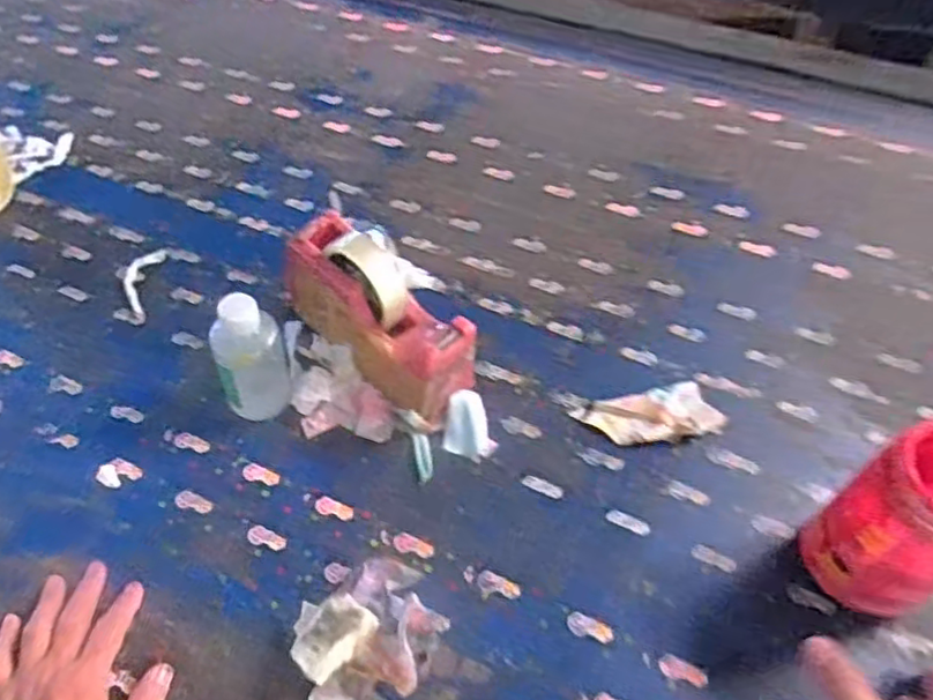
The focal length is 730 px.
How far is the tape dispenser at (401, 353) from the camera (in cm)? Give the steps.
Endpoints: (290, 239), (471, 388)
Physical size ≈ 21.8 cm
Apparent size = sqrt((471 - 290)^2 + (388 - 239)^2) = 234 px
Distance from the camera = focal length * physical size / apparent size = 730 * 21.8 / 234 = 68.0 cm
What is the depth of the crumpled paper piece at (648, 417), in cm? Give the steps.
Endpoints: (573, 418), (701, 390)
Physical size ≈ 12.1 cm
Apparent size = sqrt((701 - 573)^2 + (418 - 390)^2) = 131 px
Distance from the camera = focal length * physical size / apparent size = 730 * 12.1 / 131 = 67.4 cm
